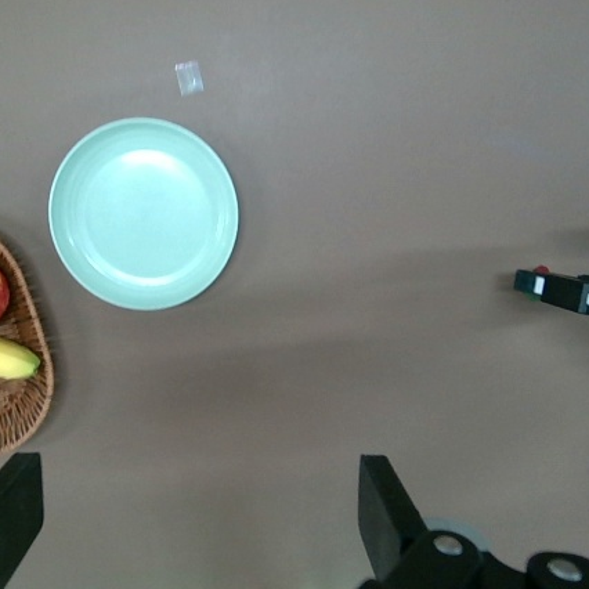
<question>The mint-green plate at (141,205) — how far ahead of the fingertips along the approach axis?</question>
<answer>about 41.7 cm</answer>
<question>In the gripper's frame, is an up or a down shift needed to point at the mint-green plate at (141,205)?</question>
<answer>up</answer>
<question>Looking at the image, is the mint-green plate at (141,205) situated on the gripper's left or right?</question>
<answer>left</answer>
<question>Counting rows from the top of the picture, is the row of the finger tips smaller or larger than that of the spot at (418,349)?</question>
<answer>larger</answer>
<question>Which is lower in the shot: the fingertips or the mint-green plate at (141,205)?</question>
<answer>the fingertips</answer>
